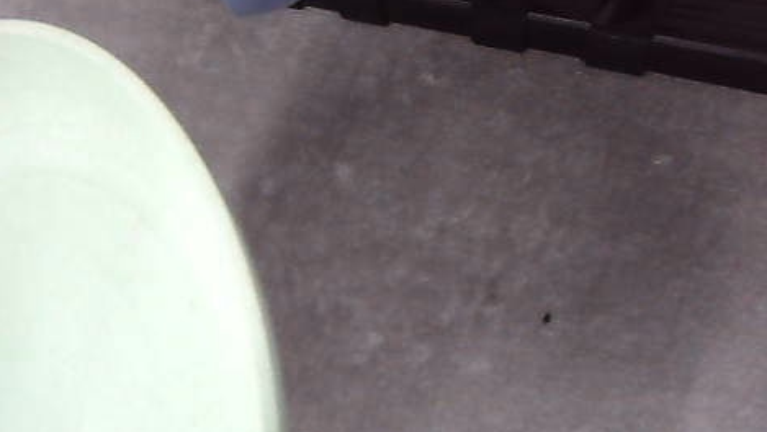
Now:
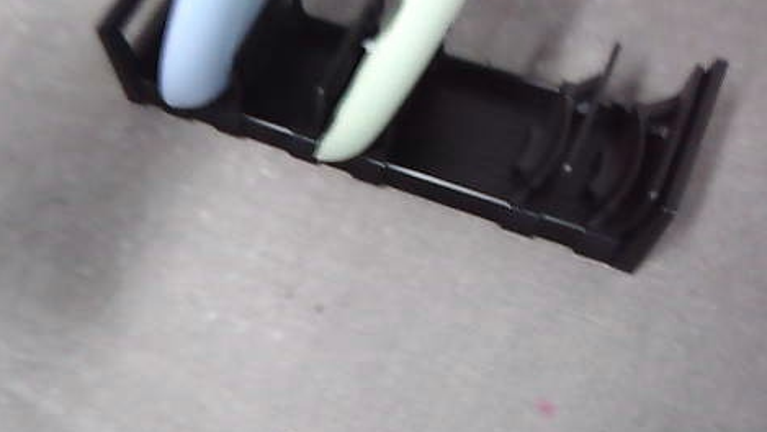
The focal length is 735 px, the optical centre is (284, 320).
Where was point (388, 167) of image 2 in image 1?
[659, 43]
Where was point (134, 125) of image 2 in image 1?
[224, 33]
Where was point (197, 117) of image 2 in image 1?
[310, 0]
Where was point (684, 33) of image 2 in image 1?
out of view
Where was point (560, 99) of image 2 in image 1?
out of view
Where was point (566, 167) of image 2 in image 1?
out of view
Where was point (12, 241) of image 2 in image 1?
hidden
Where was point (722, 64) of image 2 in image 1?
out of view
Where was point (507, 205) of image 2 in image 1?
out of view
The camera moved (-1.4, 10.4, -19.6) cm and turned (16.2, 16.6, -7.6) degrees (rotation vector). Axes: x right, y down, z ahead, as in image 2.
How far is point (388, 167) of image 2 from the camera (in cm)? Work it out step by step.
Match in image 1: (659, 43)
Lens distortion: small
Without the rotation = (659, 43) rotated by (-16.2, -16.6, 7.6) degrees = (422, 309)
Shift in y = 309 - 167 = 142 px
Pixels from centre = 309 - 320 = -11 px
Depth = (focal length · move down - pixels from centre · move ahead) / shift = (735 · 10.4 - (-11) · (-19.6)) / 142 = (7644 - 215.6) / 142 = 7428.4 / 142 = 52.3 cm
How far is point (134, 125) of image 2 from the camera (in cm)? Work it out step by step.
Match in image 1: (224, 33)
Lens distortion: small
Without the rotation = (224, 33) rotated by (-16.2, -16.6, 7.6) degrees = (35, 225)
Shift in y = 225 - 125 = 100 px
Pixels from centre = 225 - 320 = -95 px
Depth = (focal length · move down - pixels from centre · move ahead) / shift = (735 · 10.4 - (-95) · (-19.6)) / 100 = (7644 - 1862) / 100 = 5782 / 100 = 57.8 cm
